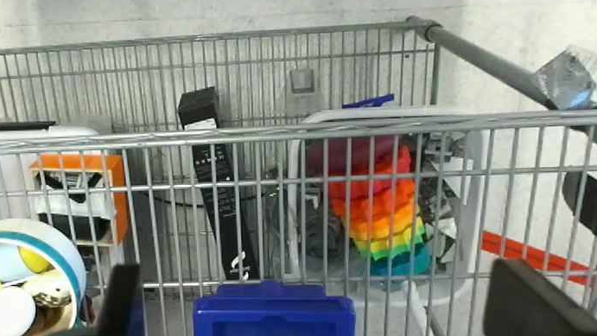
Find which of the rainbow toy located at (381, 212) and the spot at pixel (110, 111) lies farther from the camera. Answer in JSON.
Answer:
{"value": "spot at pixel (110, 111)"}
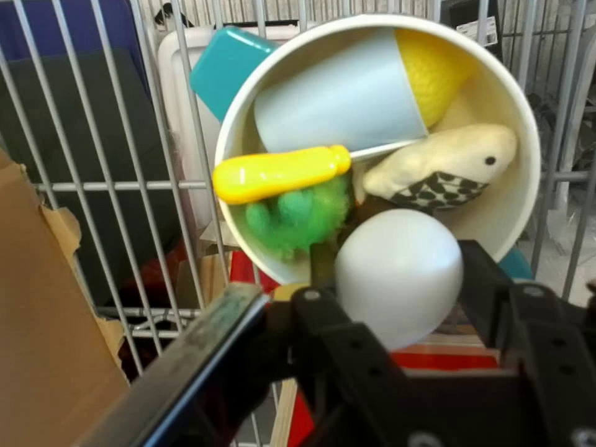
Find which of the ball located at (398, 277) and the pale toy located at (449, 154) lies farther from the camera. Answer in JSON.
Answer:
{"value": "pale toy"}
